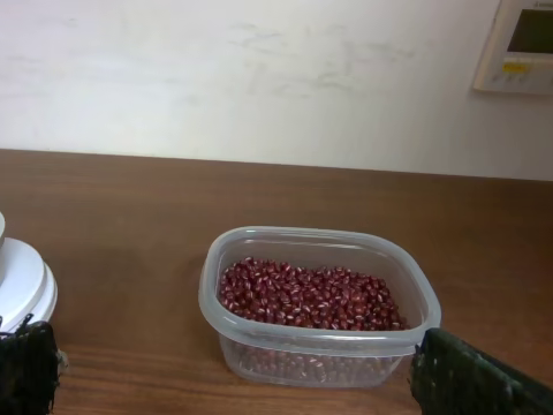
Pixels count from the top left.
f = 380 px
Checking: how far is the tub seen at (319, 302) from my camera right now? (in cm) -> around 28.5 cm
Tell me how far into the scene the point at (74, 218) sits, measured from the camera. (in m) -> around 0.431 m
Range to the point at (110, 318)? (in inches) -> around 12.1 in
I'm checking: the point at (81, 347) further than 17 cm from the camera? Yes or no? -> yes
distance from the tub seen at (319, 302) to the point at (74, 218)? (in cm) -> around 31.8 cm
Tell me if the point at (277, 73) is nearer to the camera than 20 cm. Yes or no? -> no
